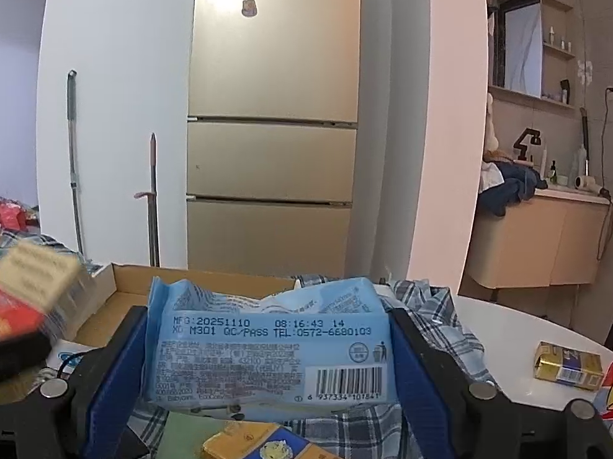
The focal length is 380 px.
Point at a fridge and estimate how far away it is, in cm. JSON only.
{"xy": [273, 57], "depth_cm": 107.4}
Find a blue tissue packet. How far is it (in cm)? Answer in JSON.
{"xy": [298, 354], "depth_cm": 9.5}
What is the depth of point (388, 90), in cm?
157.4
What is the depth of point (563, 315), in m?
1.603
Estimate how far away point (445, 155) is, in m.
1.192
